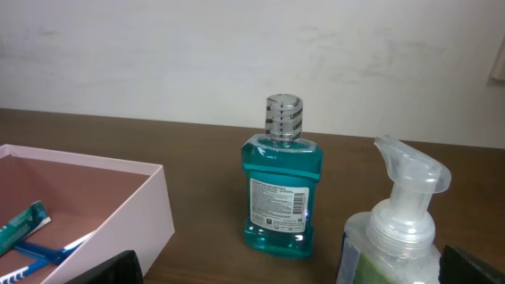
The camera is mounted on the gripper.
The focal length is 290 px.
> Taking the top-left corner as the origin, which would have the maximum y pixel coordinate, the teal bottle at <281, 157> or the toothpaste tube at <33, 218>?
the toothpaste tube
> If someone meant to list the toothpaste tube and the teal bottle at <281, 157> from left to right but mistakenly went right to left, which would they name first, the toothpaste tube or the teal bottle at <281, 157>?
the teal bottle
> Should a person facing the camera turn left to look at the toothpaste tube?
no
